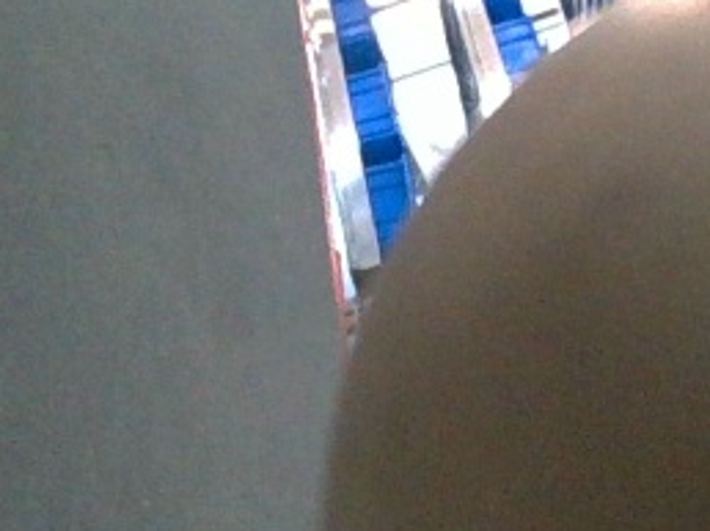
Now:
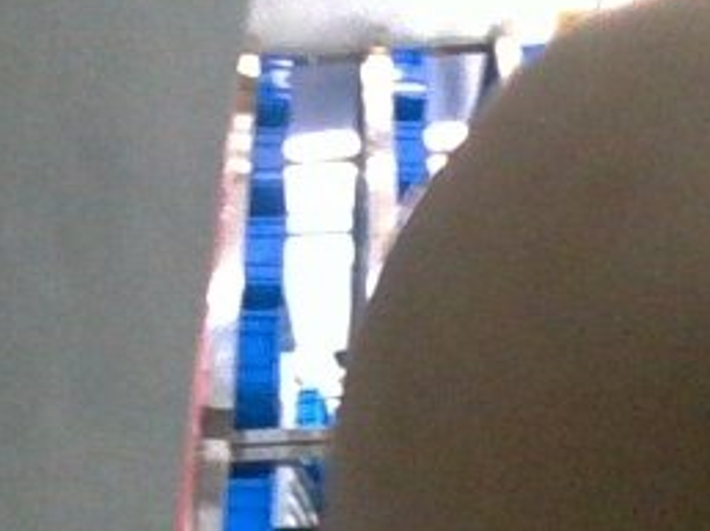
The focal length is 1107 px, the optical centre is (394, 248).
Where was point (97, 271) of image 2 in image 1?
[200, 192]
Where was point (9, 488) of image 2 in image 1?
[173, 427]
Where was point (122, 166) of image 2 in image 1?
[195, 80]
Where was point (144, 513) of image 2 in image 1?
[313, 406]
